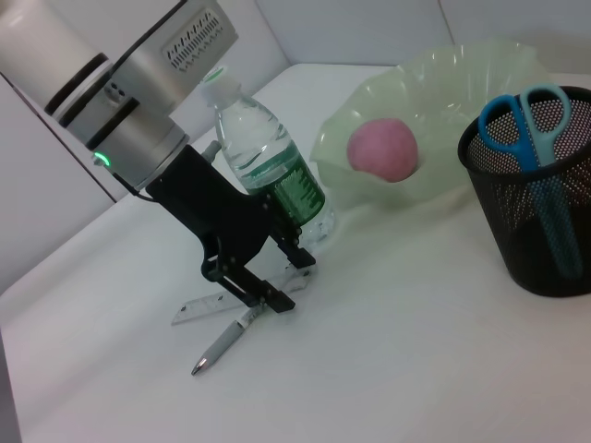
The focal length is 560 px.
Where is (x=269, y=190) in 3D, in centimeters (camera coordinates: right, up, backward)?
(-2.8, 2.8, -48.2)

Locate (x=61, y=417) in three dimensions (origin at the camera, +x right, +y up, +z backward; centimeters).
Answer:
(-21.9, -17.7, -51.4)

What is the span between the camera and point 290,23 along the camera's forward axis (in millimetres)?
865

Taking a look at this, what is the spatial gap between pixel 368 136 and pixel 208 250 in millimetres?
185

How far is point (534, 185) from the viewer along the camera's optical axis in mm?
300

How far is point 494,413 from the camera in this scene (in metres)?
0.319

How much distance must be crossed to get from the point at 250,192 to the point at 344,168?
0.316 feet

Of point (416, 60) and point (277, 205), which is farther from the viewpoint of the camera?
point (416, 60)

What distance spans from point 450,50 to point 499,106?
0.250 metres

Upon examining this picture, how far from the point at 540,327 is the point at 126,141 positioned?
0.286 m

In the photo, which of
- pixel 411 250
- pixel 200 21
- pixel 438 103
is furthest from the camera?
pixel 438 103

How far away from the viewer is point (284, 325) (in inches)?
18.10

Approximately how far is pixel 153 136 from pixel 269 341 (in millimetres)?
189

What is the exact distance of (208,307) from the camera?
20.94 inches

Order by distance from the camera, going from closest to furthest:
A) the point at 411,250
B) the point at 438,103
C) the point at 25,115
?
the point at 411,250
the point at 438,103
the point at 25,115

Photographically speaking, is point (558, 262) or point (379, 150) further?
point (379, 150)

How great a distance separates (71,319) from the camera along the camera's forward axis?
64.6 cm

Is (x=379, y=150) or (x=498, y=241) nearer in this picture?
(x=498, y=241)

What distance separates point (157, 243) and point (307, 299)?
287mm

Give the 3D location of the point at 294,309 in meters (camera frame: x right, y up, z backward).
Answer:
(-0.007, -0.073, -0.470)

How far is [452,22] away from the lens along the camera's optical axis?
1.982 ft

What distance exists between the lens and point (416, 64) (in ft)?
1.934

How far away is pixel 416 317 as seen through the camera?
39.9 cm
